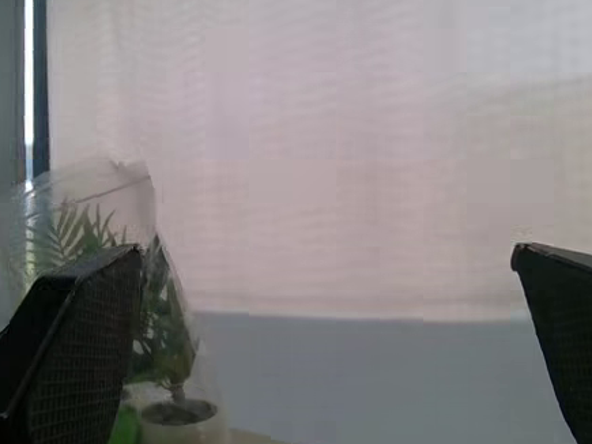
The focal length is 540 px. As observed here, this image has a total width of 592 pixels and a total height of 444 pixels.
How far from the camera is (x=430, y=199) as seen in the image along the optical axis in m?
0.827

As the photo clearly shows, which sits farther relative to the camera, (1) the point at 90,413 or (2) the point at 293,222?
(2) the point at 293,222

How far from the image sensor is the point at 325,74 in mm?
898

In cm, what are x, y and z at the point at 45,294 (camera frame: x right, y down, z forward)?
(-3.4, 1.0, 7.0)

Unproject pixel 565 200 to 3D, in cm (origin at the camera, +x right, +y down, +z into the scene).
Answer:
(35.9, -2.8, 74.8)

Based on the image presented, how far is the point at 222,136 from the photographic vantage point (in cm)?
98.5

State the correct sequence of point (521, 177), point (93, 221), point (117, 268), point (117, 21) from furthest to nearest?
point (117, 21) > point (521, 177) > point (93, 221) > point (117, 268)

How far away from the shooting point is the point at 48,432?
61 millimetres

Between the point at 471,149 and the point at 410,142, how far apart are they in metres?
0.090

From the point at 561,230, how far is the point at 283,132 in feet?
1.478

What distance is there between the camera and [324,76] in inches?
35.41

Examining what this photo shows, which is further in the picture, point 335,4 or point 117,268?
point 335,4

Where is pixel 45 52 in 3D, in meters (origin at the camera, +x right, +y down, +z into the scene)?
(-0.573, -0.390, 1.173)

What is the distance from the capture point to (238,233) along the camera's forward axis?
0.974m

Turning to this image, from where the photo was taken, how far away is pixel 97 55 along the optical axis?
1120 mm

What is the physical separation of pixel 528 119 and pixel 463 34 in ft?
0.515

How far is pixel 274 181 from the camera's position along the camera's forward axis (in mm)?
943

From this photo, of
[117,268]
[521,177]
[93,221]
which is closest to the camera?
[117,268]

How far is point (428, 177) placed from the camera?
82.9 centimetres

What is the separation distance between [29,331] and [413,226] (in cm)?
80.5

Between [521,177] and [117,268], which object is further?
[521,177]

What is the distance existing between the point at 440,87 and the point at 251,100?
12.83 inches

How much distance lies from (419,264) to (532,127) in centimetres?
24.8
